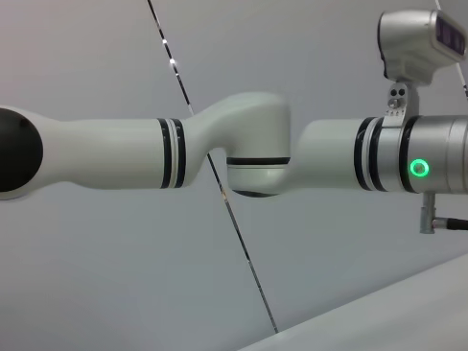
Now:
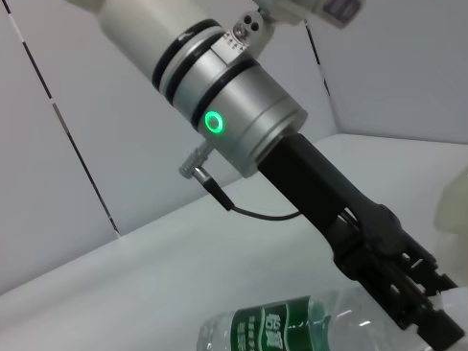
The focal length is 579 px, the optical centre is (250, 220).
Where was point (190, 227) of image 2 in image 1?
[351, 330]
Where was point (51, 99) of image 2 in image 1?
[224, 195]
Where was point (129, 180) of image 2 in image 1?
[290, 277]
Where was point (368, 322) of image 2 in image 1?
out of view
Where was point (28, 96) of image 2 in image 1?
[205, 196]
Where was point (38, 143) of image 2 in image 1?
[210, 239]
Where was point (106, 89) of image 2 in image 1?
hidden
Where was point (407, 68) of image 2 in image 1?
out of view
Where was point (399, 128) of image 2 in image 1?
out of view
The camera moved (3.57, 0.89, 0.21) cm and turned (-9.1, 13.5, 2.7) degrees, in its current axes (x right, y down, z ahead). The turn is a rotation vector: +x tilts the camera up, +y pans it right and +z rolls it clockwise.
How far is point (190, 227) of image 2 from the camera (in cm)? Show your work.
Match in image 1: (351, 330)
Lens distortion: small
Without the rotation = (351, 330) rotated by (9.1, -13.5, -2.7) degrees = (216, 234)
Shift in x = 216 - 190 = 26 px
Pixels from centre = 216 - 250 = -34 px
Depth = (focal length * move right - pixels from centre * move ahead) / shift = (579 * 3.57 - (-34) * 0.21) / 26 = (2067.03 - (-7.14)) / 26 = 2074.17 / 26 = 79.8 cm
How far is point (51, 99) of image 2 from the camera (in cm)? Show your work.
Match in image 1: (224, 195)
Lens distortion: small
Without the rotation = (224, 195) rotated by (9.1, -13.5, -2.7) degrees = (77, 103)
Shift in x = 77 - 51 = 26 px
Pixels from centre = 77 - 250 = -173 px
Depth = (focal length * move right - pixels from centre * move ahead) / shift = (579 * 3.57 - (-173) * 0.21) / 26 = (2067.03 - (-36.33)) / 26 = 2103.36 / 26 = 80.9 cm
